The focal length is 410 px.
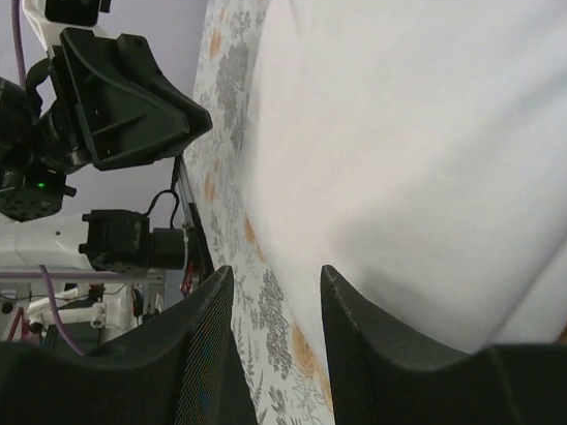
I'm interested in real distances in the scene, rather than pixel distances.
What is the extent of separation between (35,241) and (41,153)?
0.201 meters

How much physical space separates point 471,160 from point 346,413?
0.076m

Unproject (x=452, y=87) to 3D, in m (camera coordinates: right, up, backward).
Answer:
(0.053, 0.039, -0.128)

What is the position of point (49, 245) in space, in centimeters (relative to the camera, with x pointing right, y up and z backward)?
(-29.8, -4.2, -50.9)

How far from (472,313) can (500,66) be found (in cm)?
7.0

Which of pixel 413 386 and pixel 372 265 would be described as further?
pixel 372 265

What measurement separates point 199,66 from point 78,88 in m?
0.465

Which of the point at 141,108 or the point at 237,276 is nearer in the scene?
the point at 141,108

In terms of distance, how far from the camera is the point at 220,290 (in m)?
0.116

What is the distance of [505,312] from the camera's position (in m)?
0.110

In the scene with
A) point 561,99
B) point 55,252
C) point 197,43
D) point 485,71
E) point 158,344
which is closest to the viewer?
point 158,344

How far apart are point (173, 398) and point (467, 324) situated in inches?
3.47

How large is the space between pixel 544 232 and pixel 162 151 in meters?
0.246

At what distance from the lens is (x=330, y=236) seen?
0.185 meters

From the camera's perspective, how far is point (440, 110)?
0.431ft

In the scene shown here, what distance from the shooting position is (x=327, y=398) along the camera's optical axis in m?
0.224

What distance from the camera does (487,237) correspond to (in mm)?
110

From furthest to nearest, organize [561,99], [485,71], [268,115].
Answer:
[268,115]
[485,71]
[561,99]

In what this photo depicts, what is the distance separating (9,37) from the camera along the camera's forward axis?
66.7cm

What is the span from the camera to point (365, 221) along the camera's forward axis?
0.524 feet

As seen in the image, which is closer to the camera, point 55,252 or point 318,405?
point 318,405

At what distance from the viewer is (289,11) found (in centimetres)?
26.0

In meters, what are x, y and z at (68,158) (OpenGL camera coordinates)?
(-0.184, 0.046, -0.345)
